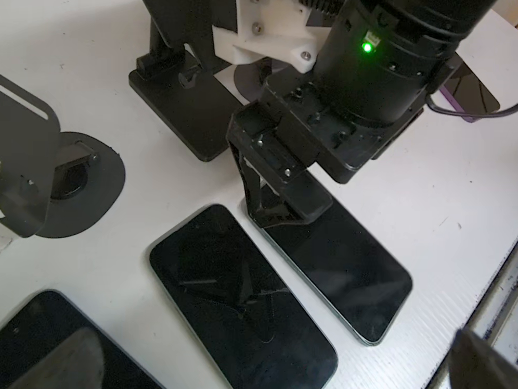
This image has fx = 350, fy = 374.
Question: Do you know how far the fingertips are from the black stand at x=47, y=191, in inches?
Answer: 7.3

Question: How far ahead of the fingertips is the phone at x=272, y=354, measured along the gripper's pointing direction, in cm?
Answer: 9.6

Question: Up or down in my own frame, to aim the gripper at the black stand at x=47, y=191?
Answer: down

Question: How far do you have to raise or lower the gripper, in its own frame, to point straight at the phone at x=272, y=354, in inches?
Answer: down by 5.5

